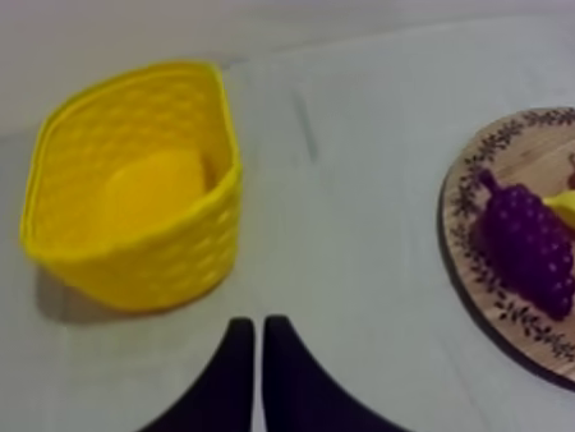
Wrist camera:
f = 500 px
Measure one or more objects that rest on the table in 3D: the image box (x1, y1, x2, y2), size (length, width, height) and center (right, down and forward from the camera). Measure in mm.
- yellow basket: [20, 61, 240, 312]; [238, 193, 116]; [-136, -30, 454] mm

